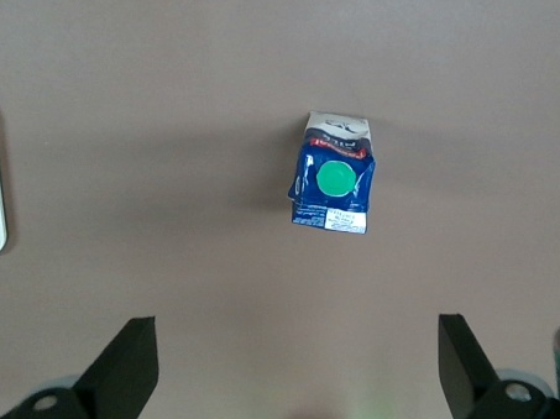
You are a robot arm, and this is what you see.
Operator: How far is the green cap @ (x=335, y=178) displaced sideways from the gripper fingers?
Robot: 19 millimeters right
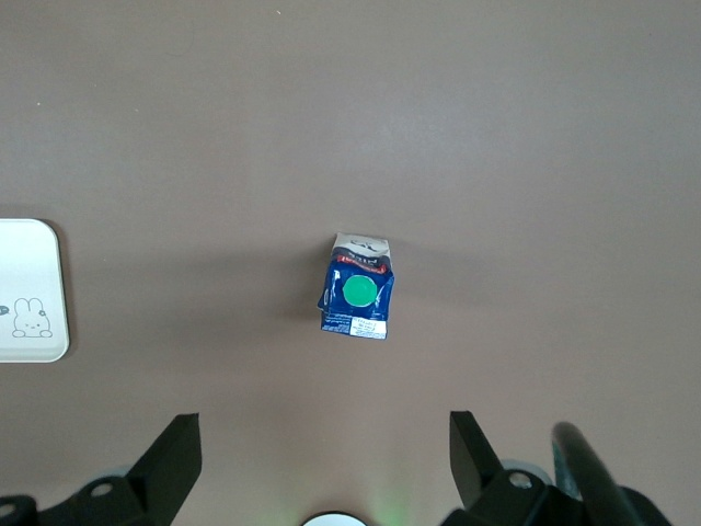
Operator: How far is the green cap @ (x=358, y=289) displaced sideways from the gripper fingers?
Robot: 19 millimeters right
